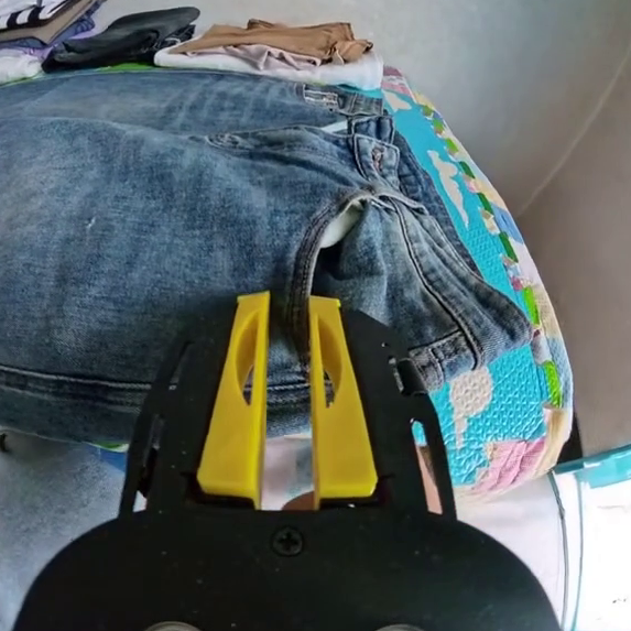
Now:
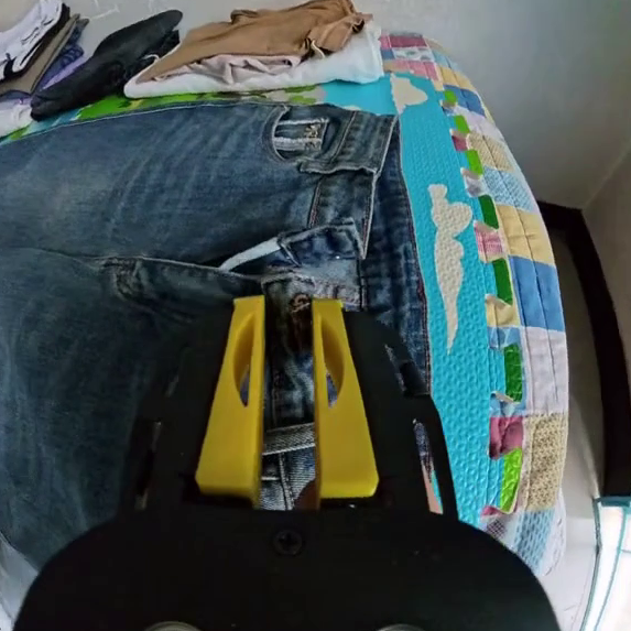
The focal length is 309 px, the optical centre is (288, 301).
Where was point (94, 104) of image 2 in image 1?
[114, 66]
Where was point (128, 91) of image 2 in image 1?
[157, 59]
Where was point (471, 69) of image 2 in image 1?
[432, 99]
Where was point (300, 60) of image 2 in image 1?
[321, 62]
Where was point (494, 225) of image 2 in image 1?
[472, 178]
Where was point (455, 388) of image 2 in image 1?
[480, 248]
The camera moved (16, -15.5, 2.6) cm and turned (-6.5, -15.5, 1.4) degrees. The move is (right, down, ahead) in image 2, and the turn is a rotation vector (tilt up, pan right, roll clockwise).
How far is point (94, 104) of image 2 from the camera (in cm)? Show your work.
In image 1: (114, 66)
Lens distortion: too large to triangulate
Depth by eye ≈ 51.4 cm
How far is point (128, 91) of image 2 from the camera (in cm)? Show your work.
In image 1: (157, 59)
Lens distortion: too large to triangulate
Depth by eye ≈ 47.3 cm
